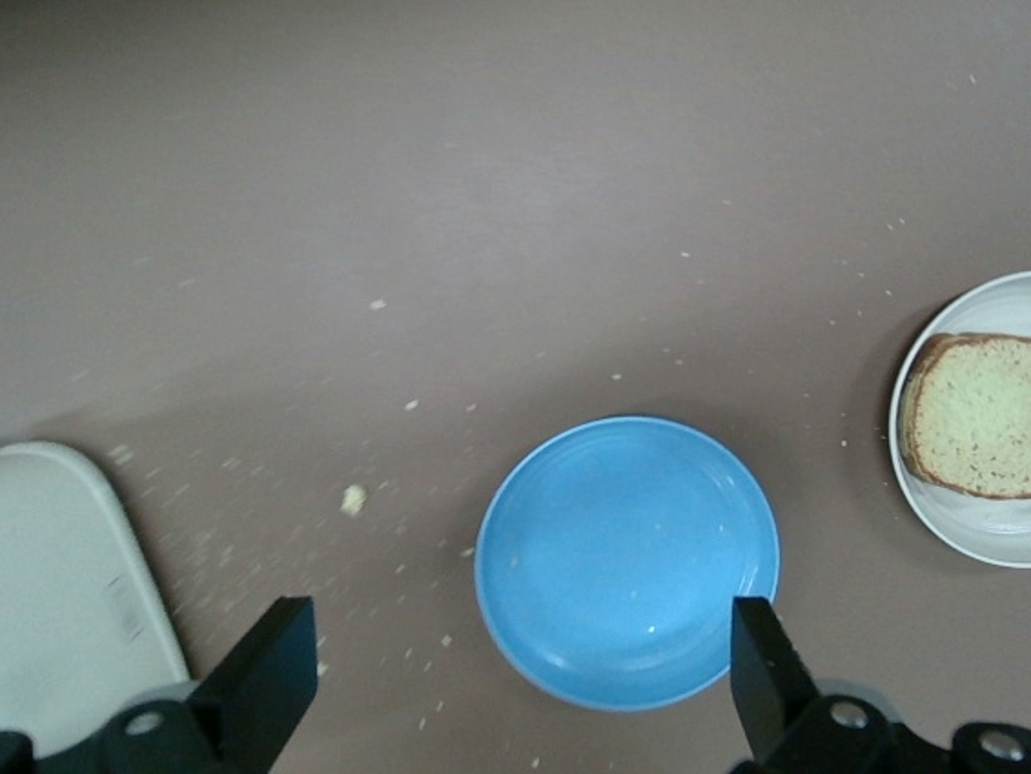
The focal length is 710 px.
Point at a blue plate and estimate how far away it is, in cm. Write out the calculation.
Location: (623, 536)
Edges: (543, 687), (706, 436)
Span in the image = √((706 − 543)² + (687 − 436)²) = 299 px
Actual span ≈ 19.8 cm
Depth = focal length × actual span ÷ span in the image = 710 × 19.8 ÷ 299 = 47.0 cm
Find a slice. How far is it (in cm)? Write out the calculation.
Location: (1004, 414)
Edges: (997, 497), (1018, 338)
Span in the image = √((1018 − 997)² + (497 − 338)²) = 160 px
Actual span ≈ 10.6 cm
Depth = focal length × actual span ÷ span in the image = 710 × 10.6 ÷ 160 = 47.0 cm
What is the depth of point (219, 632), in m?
0.476
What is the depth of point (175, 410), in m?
0.462
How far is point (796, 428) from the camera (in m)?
0.481
